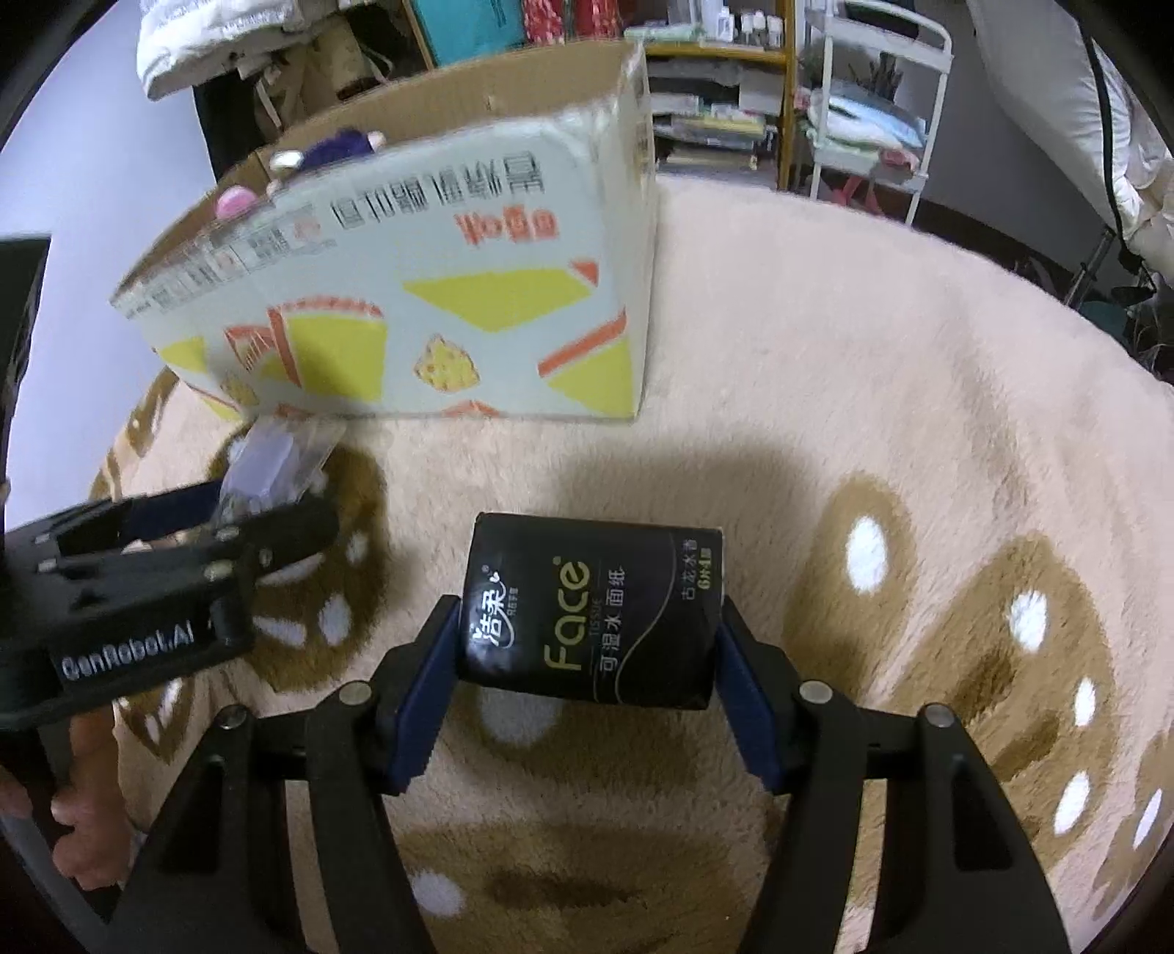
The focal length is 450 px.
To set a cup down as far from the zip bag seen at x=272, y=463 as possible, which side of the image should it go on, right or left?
right

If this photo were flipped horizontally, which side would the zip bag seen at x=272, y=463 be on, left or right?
right

